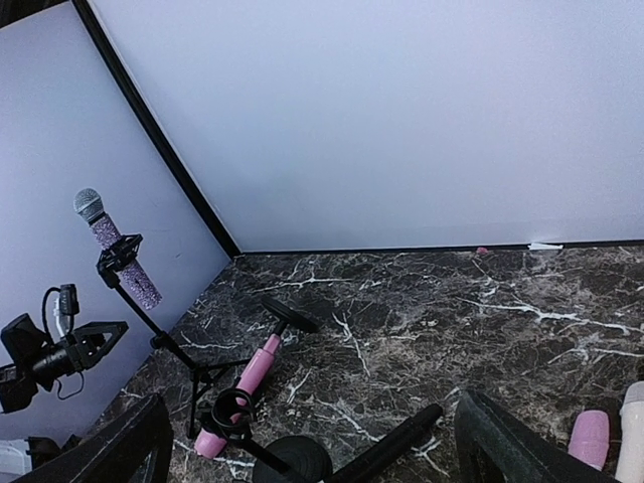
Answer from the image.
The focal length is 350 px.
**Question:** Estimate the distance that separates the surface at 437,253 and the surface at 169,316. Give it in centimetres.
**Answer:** 71.8

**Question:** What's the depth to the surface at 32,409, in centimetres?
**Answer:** 56.7

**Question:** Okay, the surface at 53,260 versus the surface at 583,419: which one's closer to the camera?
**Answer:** surface at 583,419

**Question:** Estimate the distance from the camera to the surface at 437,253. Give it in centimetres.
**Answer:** 62.7

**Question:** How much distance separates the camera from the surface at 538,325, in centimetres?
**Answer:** 40.1

